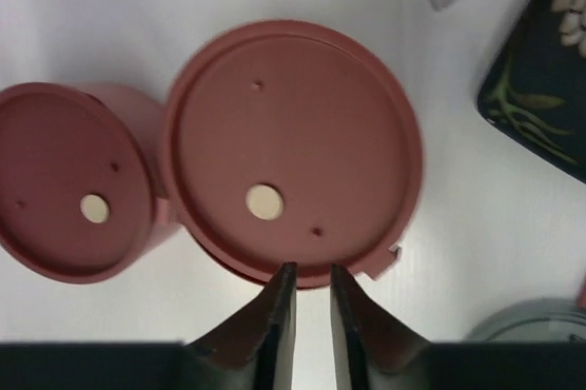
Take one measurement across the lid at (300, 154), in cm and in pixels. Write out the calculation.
Physical size: about 14.2 cm
Edges: (164, 135), (422, 171)
Size in the image = sqrt((422 - 164)^2 + (171 - 135)^2) = 260 px
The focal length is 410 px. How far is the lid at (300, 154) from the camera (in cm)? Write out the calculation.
Depth = focal length * physical size / size in the image = 410 * 14.2 / 260 = 22.4 cm
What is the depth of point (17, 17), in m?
0.326
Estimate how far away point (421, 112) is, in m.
0.298
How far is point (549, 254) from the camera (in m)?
0.314
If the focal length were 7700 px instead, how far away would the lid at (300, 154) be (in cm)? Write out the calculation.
Depth = focal length * physical size / size in the image = 7700 * 14.2 / 260 = 420.5 cm
